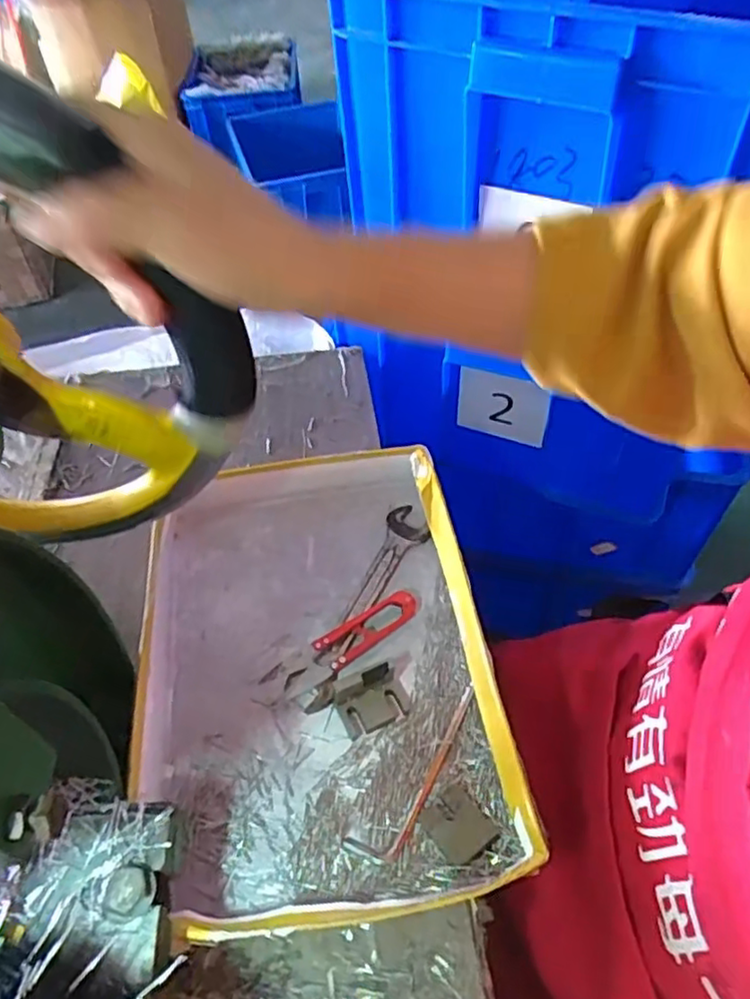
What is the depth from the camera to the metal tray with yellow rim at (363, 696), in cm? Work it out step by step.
Edge pixels: (239, 467), (372, 923)
Actual size parallel to the image plane ≈ 31.7 cm
Size in the image = sqrt((372 - 239)^2 + (923 - 467)^2) = 475 px
Focal length ≈ 650 px
Distance = focal length * actual size / size in the image = 650 * 31.7 / 475 = 43.4 cm
